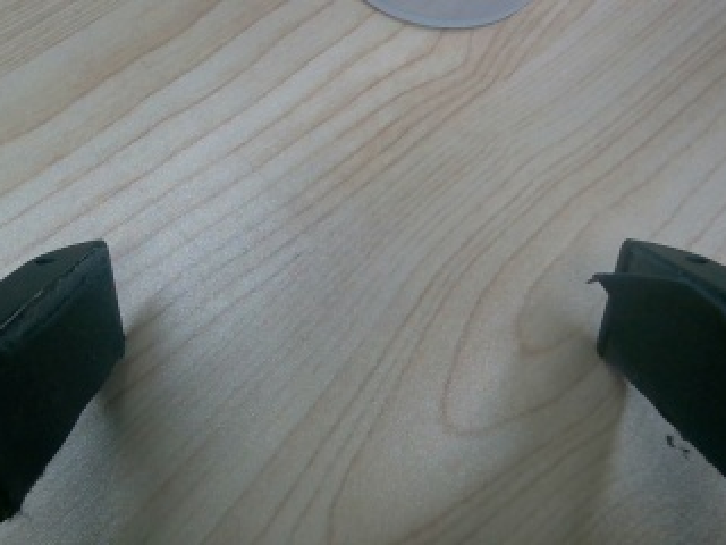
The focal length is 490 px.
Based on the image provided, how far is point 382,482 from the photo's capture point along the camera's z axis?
0.090 meters

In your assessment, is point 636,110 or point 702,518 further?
point 636,110

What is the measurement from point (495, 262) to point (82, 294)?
8.0cm

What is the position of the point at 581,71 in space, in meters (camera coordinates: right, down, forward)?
(0.055, -0.051, 0.129)

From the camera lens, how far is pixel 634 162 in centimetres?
12.0

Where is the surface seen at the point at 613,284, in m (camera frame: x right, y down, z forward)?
(0.042, 0.002, 0.086)

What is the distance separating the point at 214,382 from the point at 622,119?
113mm

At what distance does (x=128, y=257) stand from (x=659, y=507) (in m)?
0.113

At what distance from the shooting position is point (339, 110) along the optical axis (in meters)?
0.119

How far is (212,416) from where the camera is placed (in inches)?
3.60

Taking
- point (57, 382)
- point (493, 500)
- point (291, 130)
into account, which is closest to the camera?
point (57, 382)

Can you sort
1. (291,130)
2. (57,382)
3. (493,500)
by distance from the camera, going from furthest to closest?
(291,130), (493,500), (57,382)

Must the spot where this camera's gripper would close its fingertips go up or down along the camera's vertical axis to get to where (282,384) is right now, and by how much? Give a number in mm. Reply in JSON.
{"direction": "down", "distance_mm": 20}

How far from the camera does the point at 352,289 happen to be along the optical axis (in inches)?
4.05

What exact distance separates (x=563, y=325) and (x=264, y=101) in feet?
0.278

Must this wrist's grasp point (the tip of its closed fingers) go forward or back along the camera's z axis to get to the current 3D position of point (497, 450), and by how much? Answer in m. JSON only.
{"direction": "back", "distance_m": 0.019}

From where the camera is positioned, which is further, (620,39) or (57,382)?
(620,39)

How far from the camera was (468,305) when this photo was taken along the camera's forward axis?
0.104 metres

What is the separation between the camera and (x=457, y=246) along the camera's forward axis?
0.108m

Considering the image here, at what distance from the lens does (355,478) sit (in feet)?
0.294

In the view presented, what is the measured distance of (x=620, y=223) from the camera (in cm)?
11.3

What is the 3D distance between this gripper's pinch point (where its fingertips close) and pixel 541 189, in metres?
0.045

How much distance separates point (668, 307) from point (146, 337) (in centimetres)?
9.1

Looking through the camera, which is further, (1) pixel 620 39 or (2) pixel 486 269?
(1) pixel 620 39

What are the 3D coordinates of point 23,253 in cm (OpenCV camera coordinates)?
(-7.3, -0.4, 10.0)

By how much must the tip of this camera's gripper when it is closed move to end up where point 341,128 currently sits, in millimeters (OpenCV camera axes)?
(-6, -36, 5)

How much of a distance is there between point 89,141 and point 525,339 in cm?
10.7
